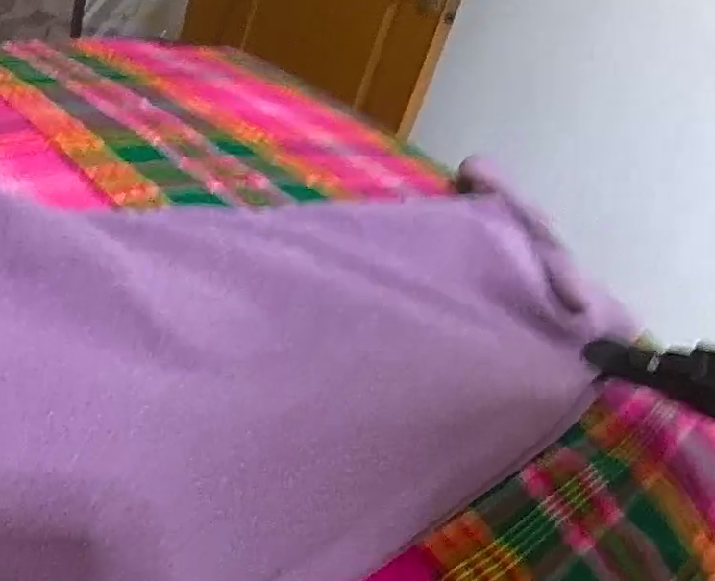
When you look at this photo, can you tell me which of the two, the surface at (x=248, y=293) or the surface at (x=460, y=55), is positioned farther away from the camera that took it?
the surface at (x=460, y=55)
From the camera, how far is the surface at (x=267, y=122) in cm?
48.1 centimetres
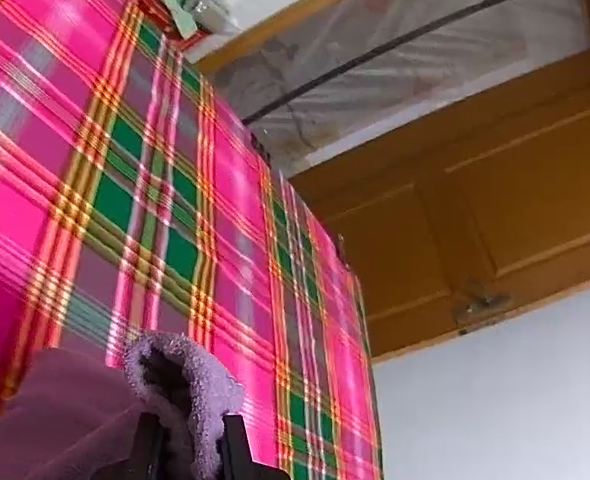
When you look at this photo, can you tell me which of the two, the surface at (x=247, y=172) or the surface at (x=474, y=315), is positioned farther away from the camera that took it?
the surface at (x=474, y=315)
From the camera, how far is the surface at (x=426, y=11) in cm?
164.0 centimetres
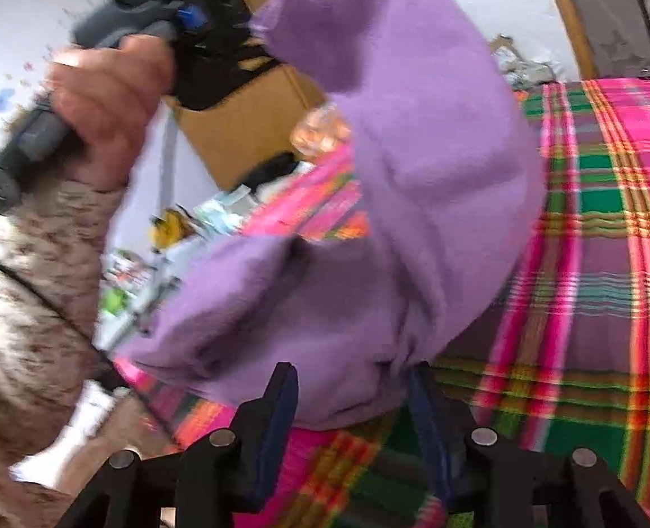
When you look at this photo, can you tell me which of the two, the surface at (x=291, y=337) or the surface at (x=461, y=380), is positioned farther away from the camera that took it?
the surface at (x=291, y=337)
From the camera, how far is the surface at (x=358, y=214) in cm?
38.9 centimetres
